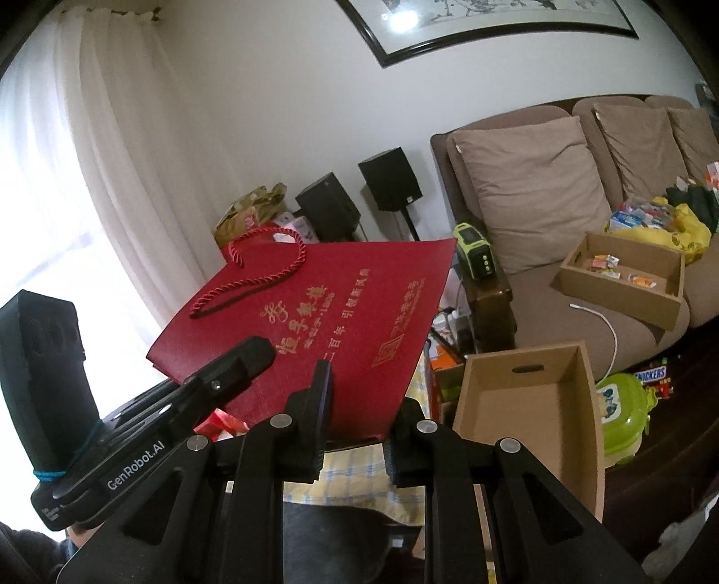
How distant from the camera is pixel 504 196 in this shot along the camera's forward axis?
756mm

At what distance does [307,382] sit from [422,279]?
84 millimetres

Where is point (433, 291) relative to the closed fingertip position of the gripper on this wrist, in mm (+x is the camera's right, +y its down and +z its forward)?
(41, -40, 11)

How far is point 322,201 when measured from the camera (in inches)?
37.39

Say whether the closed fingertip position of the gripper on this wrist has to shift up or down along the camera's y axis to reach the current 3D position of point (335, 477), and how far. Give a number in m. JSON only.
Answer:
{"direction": "down", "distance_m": 0.205}

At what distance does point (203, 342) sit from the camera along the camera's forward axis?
0.144 metres

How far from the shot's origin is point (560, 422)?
1.217 ft

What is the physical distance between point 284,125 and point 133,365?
116.0 cm

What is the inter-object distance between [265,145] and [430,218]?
86.0 centimetres

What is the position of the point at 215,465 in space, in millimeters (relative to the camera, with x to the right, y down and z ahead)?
(-40, 49, 63)

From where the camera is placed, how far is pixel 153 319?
0.695 meters

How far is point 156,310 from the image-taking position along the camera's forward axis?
0.700m

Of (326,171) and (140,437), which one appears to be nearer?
(140,437)

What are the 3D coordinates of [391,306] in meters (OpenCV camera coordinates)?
(0.020, 0.005, 0.147)

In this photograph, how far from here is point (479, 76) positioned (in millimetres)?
800

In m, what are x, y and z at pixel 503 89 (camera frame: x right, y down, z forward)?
(0.647, -0.901, 0.802)

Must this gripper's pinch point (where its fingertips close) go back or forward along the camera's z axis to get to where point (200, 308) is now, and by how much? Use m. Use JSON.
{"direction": "forward", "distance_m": 0.030}

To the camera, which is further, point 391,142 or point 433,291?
point 391,142

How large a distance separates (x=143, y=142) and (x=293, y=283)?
1.067 meters

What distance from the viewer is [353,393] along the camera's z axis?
0.113 metres

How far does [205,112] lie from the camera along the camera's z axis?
41.14 inches

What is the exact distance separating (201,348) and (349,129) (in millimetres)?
1197

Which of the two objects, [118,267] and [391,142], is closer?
[118,267]

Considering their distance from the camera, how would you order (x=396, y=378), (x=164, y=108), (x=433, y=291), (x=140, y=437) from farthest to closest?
(x=164, y=108), (x=433, y=291), (x=396, y=378), (x=140, y=437)

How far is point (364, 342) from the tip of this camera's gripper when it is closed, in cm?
1.7

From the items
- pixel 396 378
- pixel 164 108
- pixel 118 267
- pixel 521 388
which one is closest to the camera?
pixel 396 378

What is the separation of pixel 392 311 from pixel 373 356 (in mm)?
29
